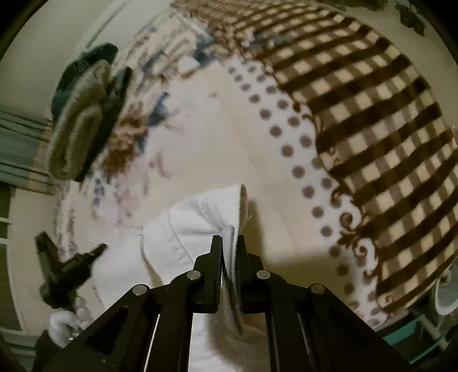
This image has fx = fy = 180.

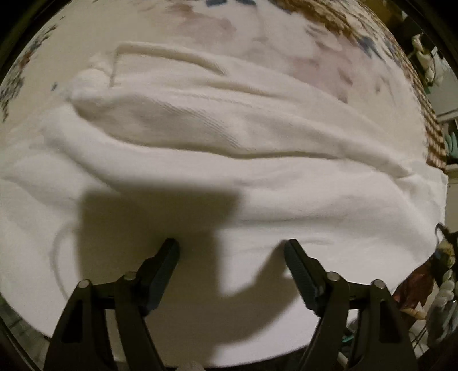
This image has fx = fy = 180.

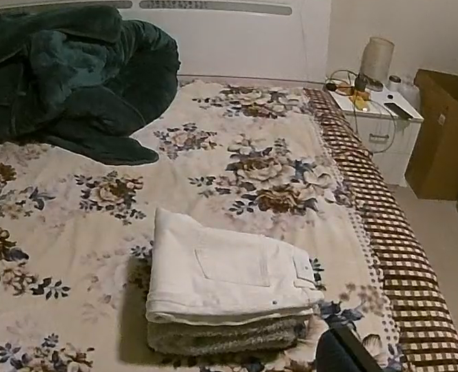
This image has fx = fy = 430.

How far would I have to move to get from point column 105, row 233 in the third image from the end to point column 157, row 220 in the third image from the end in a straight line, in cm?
18 centimetres.
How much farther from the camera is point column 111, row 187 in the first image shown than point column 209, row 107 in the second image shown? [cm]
18 centimetres.
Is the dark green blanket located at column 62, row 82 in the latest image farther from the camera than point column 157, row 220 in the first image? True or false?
True.
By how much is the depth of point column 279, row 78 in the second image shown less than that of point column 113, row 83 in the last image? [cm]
133 centimetres.
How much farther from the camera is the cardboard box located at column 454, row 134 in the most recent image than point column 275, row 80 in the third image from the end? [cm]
167 centimetres.
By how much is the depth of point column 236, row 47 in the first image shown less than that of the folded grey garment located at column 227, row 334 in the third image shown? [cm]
50 centimetres.
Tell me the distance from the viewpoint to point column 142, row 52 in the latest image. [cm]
161 centimetres.
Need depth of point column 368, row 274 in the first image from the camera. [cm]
11 centimetres.
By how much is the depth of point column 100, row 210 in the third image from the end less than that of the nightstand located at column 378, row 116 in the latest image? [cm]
149 centimetres.
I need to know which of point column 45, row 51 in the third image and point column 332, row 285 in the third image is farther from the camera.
Point column 45, row 51 in the third image.
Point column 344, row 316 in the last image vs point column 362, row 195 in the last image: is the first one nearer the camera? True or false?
True.
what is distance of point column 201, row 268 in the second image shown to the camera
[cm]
10 centimetres.
